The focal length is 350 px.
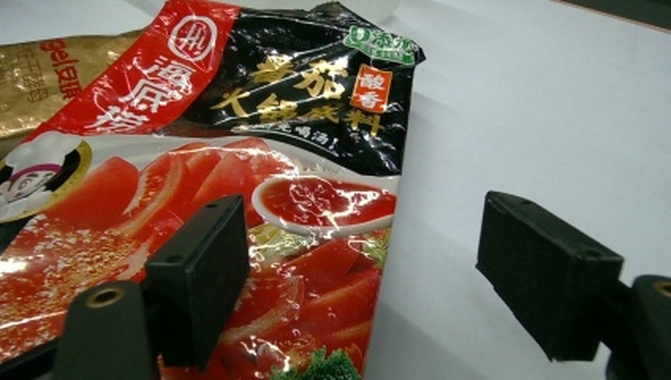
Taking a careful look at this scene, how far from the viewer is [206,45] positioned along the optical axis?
0.571 ft

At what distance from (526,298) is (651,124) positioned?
21.8 centimetres

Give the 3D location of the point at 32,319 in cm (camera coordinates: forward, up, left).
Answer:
(7.1, -2.7, 6.3)

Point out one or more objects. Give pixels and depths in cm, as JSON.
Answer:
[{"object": "red bag", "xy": [261, 197], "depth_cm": 10.5}]

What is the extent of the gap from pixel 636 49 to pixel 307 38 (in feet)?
0.903

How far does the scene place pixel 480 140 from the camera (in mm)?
196

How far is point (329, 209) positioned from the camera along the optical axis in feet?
0.355

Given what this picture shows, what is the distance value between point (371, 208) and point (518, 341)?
0.076 meters

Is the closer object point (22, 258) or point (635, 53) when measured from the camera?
point (22, 258)

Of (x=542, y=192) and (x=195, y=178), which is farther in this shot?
(x=542, y=192)

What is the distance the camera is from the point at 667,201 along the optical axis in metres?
0.174

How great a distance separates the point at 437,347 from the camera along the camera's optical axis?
4.86 inches

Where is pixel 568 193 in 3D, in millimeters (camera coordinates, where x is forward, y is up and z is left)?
(174, -2, -119)

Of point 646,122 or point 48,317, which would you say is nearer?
point 48,317

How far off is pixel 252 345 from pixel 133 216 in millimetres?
46

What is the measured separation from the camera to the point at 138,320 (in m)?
0.048

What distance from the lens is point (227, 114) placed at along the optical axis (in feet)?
0.485

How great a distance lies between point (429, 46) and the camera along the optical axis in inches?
10.18
